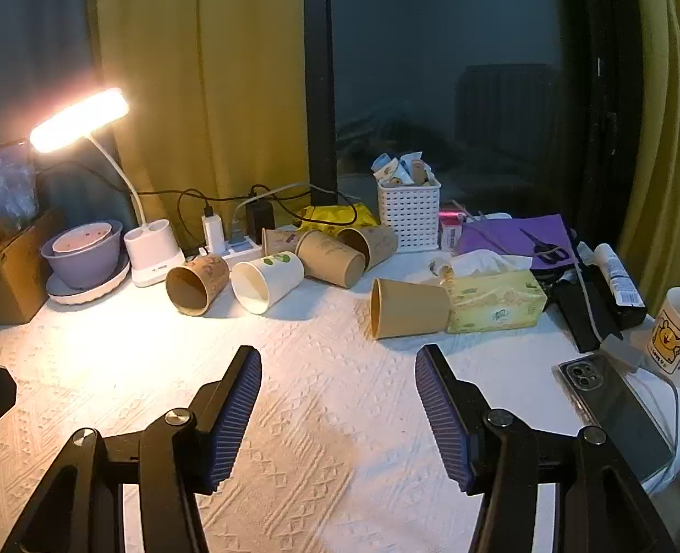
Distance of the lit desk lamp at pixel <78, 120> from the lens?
about 303 mm
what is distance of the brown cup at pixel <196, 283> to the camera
about 437 mm
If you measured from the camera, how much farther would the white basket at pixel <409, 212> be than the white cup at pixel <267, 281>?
about 126 mm
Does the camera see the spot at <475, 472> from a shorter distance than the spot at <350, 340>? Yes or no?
yes
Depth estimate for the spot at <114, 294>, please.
about 463 mm
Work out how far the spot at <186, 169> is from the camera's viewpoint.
about 505 mm
